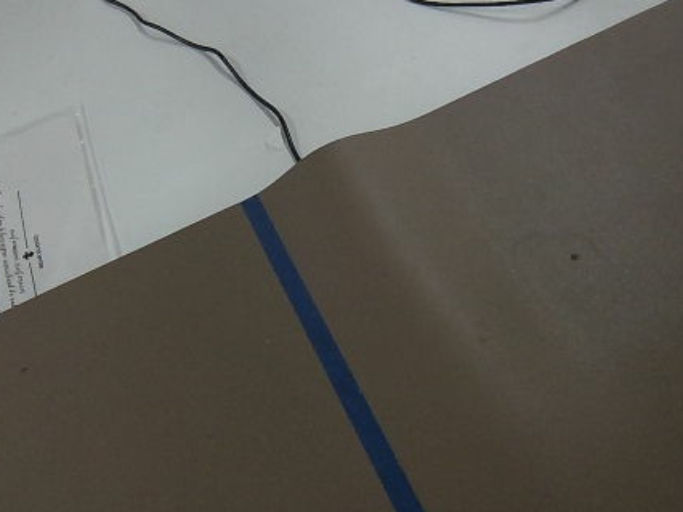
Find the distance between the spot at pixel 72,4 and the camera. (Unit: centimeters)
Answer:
69.3
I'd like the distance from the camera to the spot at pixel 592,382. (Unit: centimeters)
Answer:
30.8
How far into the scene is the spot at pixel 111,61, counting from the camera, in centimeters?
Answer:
63.8
